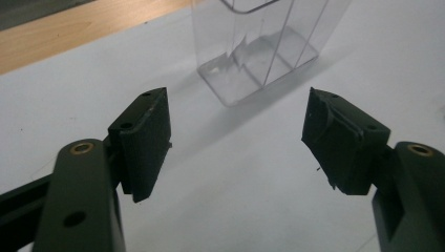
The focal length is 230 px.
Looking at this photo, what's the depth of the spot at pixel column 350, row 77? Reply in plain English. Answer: Along the camera's viewing axis, the spot at pixel column 350, row 77 is 9.2 in out.
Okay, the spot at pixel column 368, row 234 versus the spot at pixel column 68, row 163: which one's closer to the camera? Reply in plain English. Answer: When the spot at pixel column 368, row 234 and the spot at pixel column 68, row 163 are compared by distance to the camera, the closer is the spot at pixel column 68, row 163.
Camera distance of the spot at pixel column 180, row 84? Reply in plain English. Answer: From where the picture was taken, the spot at pixel column 180, row 84 is about 8.9 in away.
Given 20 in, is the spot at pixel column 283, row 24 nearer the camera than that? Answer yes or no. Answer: yes
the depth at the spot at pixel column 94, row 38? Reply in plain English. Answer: The spot at pixel column 94, row 38 sits 11.0 in from the camera.
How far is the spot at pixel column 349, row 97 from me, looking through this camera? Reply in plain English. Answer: As far as I can tell, the spot at pixel column 349, row 97 is 8.7 in from the camera.
